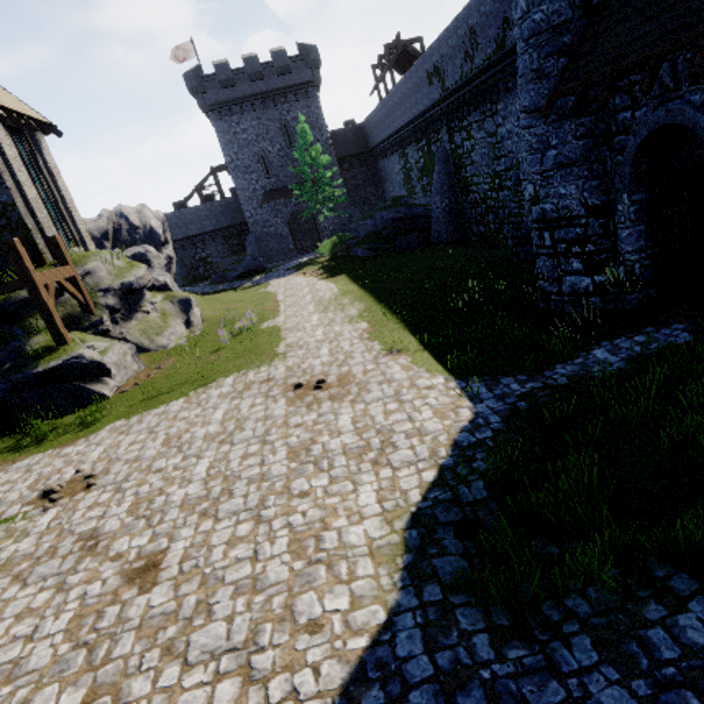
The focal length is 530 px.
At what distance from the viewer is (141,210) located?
30.8 meters

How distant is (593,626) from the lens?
462cm

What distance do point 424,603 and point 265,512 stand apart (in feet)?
10.6

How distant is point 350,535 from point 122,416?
10.3m

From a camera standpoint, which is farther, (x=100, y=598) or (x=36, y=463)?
(x=36, y=463)

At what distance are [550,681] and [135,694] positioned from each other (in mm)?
4016

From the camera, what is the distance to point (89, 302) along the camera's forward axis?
66.4ft

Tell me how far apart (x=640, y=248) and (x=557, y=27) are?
5.35m

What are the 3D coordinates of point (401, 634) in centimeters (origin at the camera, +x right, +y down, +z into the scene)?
(50, 282, 497)

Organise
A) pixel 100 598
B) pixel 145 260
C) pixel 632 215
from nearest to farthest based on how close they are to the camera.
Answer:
1. pixel 100 598
2. pixel 632 215
3. pixel 145 260

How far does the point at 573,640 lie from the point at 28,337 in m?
18.2

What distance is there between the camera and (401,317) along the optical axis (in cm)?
1709

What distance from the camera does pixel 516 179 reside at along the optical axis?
20924mm

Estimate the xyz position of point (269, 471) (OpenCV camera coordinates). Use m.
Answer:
(-1.35, 2.07, 9.07)

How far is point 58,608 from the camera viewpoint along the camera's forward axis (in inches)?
280

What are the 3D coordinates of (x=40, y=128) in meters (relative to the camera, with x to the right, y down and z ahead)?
(-13.13, -9.43, 25.62)

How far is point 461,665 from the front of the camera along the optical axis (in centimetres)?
447

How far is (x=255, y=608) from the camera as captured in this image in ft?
19.3

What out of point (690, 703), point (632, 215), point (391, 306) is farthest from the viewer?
point (391, 306)

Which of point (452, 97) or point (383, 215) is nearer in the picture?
point (452, 97)

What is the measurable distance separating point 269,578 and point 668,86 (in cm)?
1087

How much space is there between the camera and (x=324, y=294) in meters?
25.9

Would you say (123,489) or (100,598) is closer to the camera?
(100,598)
